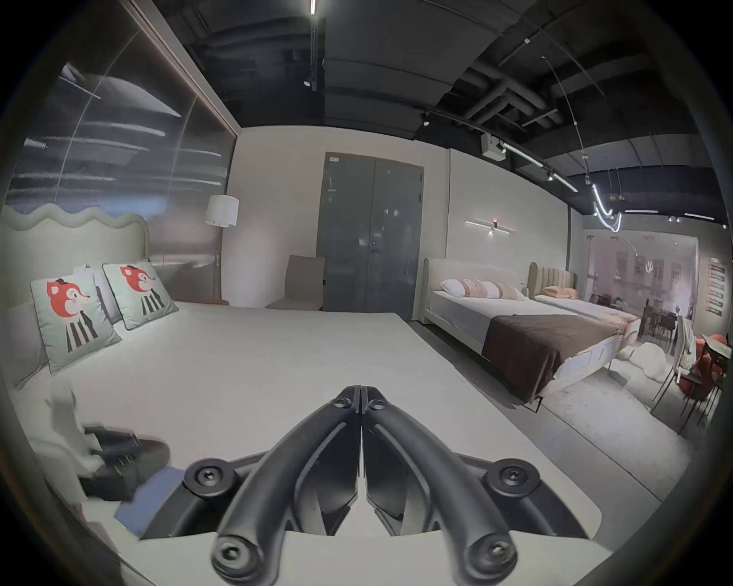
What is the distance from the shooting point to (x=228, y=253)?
99.62 inches

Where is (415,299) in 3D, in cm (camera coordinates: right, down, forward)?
(73.1, 8.1, 318.4)

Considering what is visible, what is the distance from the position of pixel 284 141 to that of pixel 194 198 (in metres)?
1.49

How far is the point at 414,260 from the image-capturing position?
307.0 centimetres

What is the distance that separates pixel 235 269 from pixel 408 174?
9.104 ft

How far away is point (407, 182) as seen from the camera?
284.3 centimetres

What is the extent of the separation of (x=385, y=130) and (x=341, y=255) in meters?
1.97

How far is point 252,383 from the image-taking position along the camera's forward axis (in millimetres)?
533

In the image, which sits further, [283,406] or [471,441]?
[283,406]

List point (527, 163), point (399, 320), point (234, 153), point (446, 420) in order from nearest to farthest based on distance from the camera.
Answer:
1. point (446, 420)
2. point (399, 320)
3. point (234, 153)
4. point (527, 163)

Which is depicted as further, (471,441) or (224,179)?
(224,179)

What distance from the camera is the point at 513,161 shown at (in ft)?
10.00

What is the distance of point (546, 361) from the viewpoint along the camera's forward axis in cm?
103.8

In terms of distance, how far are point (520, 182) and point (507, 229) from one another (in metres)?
1.11

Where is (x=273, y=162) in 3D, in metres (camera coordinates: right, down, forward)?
(-1.283, -1.821, 2.461)

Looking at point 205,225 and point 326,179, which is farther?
point 326,179

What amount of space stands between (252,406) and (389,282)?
273.1 cm

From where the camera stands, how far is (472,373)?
1.65 metres

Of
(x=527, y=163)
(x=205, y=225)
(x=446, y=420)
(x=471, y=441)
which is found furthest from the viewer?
(x=527, y=163)

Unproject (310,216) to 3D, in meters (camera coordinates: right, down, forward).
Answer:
(-0.742, -1.036, 2.698)

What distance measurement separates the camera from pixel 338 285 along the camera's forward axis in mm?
2936

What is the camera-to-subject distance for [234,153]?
2.31m

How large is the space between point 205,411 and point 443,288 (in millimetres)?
2888
